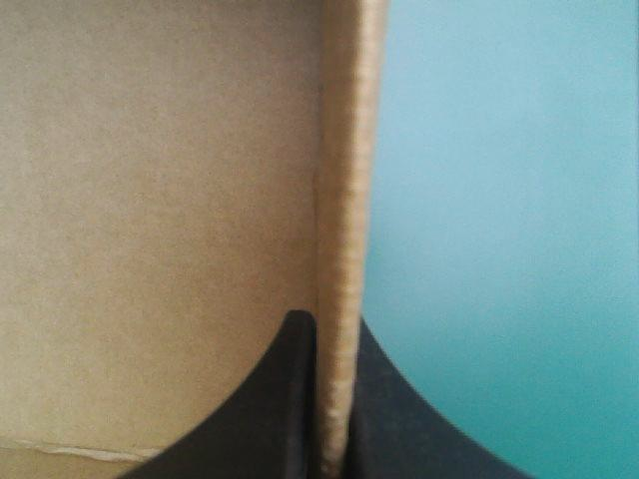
In the actual world, the spot at pixel 530,403 is how far from the spot at pixel 442,347? Reply in plain English.
0.050 m
closer to camera: the spot at pixel 96,327 or the spot at pixel 544,189? Reply in plain English.
The spot at pixel 96,327 sits closer.
how far away is the spot at pixel 514,251 from the camera in this shot
Reply in plain English.
The camera is 0.219 m from the spot at pixel 514,251.
Using depth, how far is the spot at pixel 514,251 from the spot at pixel 96,327? Reply in plain English.
Best guess: 0.172 m.
Can you tell how far the spot at pixel 530,403 is from the camera? Reply in plain English.
Approximately 0.228 m.
Say the depth of the spot at pixel 562,383. Reply in plain English.
I'd say 0.228 m.
Could you estimate how far the spot at pixel 592,370 is from the camera? Reply in plain English.
The spot at pixel 592,370 sits about 0.229 m away.
